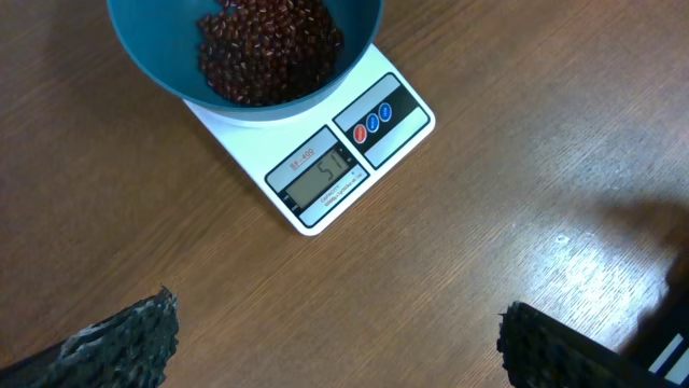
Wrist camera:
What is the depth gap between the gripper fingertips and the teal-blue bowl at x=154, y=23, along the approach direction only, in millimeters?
Depth-wise, along the approach, the teal-blue bowl at x=154, y=23 lies in front of the fingers by 196mm.
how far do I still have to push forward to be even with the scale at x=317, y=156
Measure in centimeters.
The axial distance from the jaws to the scale at x=317, y=156 is 20cm.
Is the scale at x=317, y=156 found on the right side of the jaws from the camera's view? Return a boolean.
false
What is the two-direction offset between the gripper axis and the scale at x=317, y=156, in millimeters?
In the gripper's own frame, pointing the fingers straight at the scale at x=317, y=156 calls for a shift of 23mm left and 26mm down.
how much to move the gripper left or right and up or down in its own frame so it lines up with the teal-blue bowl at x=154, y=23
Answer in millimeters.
The sideways and vertical offset from the gripper's axis to the teal-blue bowl at x=154, y=23 is 132mm left and 73mm up.
